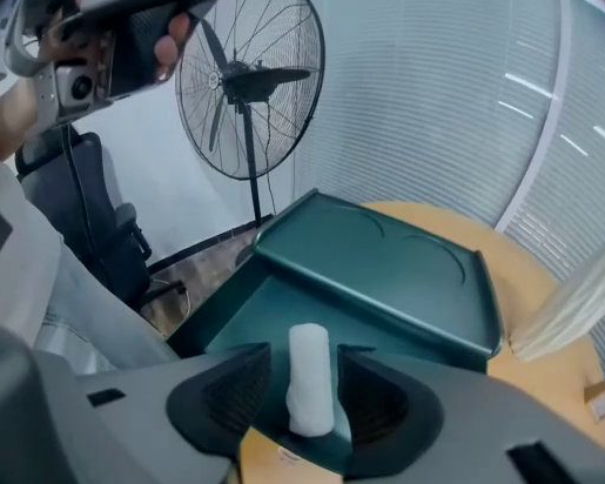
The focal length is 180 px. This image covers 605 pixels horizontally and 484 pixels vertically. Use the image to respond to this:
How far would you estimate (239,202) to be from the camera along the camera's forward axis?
1430 mm

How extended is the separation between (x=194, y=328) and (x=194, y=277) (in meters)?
1.35

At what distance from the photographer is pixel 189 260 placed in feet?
4.48

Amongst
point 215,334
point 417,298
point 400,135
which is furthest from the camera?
point 400,135

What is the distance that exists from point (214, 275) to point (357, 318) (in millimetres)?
1337

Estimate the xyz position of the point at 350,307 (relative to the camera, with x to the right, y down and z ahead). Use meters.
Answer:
(0.045, 0.061, 0.156)

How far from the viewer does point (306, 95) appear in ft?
1.39

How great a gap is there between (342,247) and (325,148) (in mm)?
876

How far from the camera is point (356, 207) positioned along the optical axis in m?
0.23

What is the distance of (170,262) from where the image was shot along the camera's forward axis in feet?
4.24

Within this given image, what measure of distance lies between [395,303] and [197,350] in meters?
0.19

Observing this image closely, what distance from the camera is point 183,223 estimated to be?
122.6 centimetres

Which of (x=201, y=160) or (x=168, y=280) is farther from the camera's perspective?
(x=168, y=280)

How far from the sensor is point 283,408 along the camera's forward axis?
4.51 inches

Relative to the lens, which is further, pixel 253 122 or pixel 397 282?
pixel 253 122

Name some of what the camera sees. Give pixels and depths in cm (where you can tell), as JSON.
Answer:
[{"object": "soft white roll", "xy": [308, 377]}, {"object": "green box", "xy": [268, 307], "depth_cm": 18.7}]

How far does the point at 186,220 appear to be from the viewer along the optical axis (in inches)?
48.11

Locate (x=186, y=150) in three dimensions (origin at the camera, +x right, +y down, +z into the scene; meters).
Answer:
(-0.738, -0.596, 0.964)
